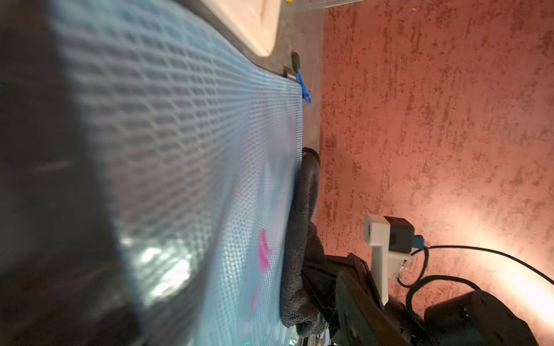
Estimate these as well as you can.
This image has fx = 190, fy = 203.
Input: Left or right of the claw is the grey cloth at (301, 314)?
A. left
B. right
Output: B
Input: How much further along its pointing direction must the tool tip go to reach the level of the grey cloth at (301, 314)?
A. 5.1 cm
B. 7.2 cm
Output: B
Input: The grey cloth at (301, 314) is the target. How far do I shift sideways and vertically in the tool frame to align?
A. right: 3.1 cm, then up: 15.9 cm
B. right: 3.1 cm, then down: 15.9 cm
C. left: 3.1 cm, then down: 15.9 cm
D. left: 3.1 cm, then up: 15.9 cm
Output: B
